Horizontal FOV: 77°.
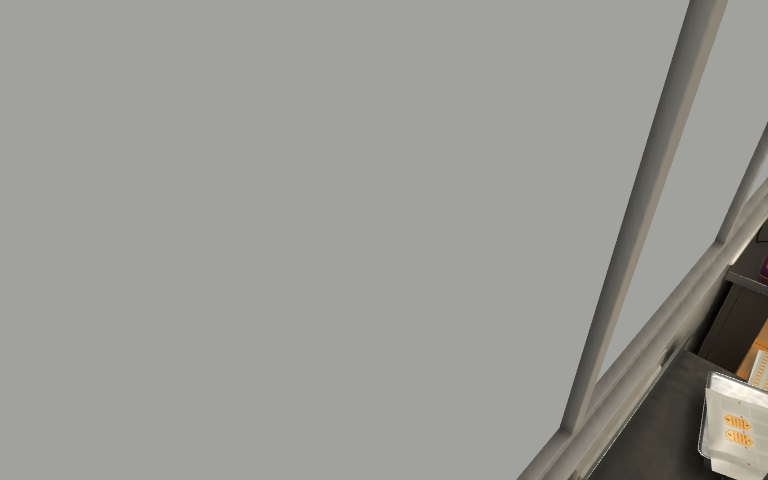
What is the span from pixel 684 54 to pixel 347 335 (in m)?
0.460

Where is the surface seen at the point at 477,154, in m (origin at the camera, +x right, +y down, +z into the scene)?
(0.062, -0.057, 0.321)

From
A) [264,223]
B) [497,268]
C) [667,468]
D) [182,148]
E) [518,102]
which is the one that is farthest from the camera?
[667,468]

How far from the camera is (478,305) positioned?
0.420m

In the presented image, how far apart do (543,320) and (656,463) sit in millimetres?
1196

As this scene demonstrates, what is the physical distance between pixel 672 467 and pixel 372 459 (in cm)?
140.8

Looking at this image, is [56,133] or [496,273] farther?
[496,273]

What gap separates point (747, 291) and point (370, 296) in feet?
7.541

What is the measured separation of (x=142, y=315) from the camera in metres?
0.196

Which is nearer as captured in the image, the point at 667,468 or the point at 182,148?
the point at 182,148

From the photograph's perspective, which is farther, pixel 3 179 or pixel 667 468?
pixel 667 468

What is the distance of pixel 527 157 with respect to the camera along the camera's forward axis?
14.66 inches

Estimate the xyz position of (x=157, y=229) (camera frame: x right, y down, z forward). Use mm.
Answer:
(-87, -4, 186)

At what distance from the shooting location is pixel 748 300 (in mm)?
2027

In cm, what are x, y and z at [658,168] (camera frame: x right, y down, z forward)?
(32.0, -8.3, 56.5)

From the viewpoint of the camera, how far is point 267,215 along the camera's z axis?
22.0 centimetres

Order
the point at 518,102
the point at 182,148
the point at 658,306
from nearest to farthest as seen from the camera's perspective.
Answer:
1. the point at 182,148
2. the point at 518,102
3. the point at 658,306

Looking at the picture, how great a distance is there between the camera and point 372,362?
0.335 meters

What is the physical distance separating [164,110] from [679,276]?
1264mm

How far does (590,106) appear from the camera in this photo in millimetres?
415

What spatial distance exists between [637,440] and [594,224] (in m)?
1.246

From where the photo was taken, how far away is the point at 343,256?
0.268 m

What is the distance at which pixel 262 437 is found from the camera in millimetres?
283
